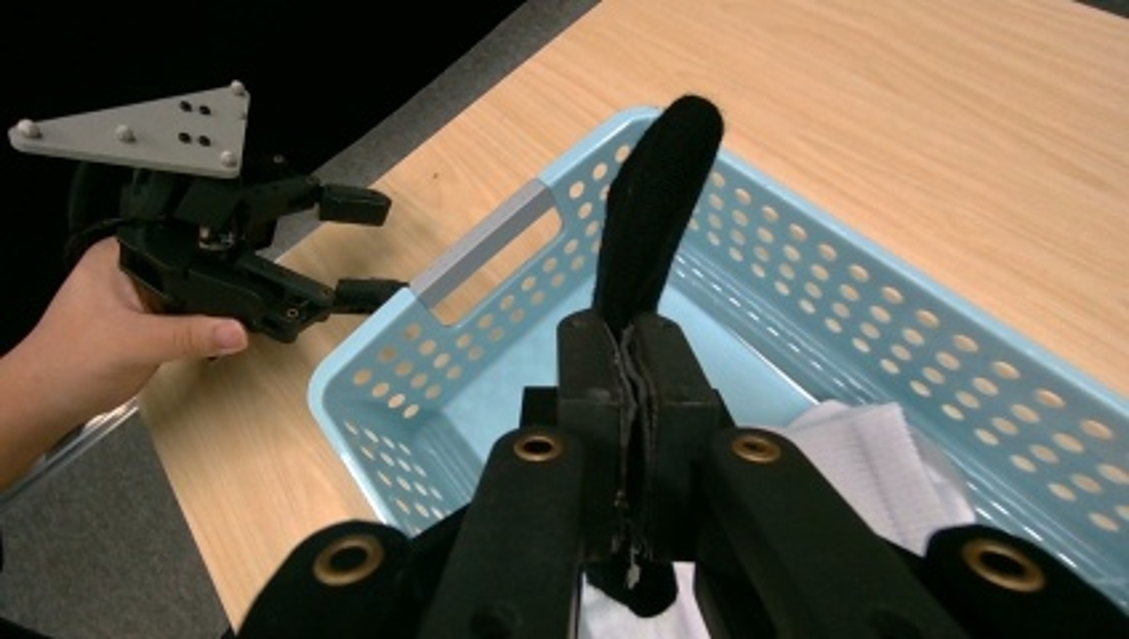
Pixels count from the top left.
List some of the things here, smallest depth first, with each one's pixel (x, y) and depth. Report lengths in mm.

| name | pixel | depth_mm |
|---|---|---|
| white cloth | [882, 467] | 236 |
| light blue plastic basket | [781, 304] | 296 |

